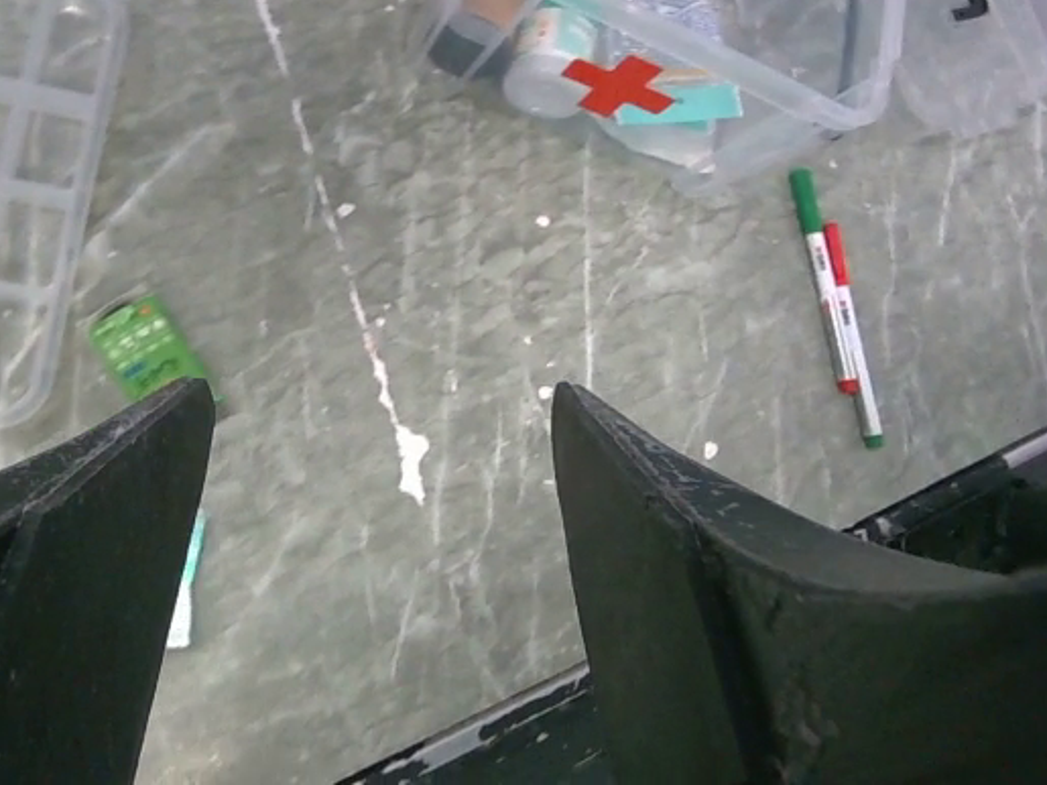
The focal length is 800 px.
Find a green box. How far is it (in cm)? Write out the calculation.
Position in the image: (145, 352)
Edges: (118, 383), (184, 339)
Size in pixels = √((184 − 118)² + (383 − 339)²) = 79 px
Real size ≈ 3.3 cm
Distance = focal length × real size / size in pixels = 800 × 3.3 / 79 = 33.4 cm
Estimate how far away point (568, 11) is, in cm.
36.8
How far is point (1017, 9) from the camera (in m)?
0.615
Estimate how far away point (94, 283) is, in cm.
36.3
